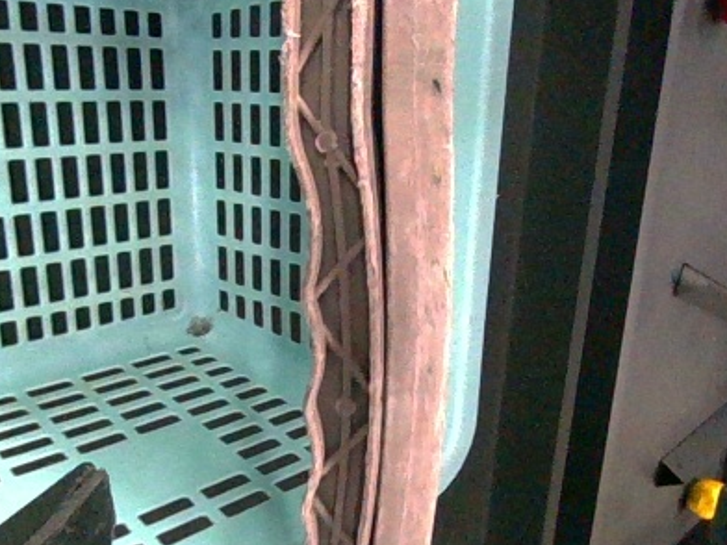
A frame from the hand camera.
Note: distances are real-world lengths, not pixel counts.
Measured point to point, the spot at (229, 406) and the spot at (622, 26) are 18.6 inches apart.
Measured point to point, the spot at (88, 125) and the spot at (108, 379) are 5.3 inches apart.
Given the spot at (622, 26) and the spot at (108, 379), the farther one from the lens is the spot at (622, 26).
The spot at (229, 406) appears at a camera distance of 15.1 inches.
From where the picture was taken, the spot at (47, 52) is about 14.5 inches away.
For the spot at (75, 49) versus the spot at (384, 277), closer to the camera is the spot at (384, 277).
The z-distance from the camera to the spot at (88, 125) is 15.3 inches.
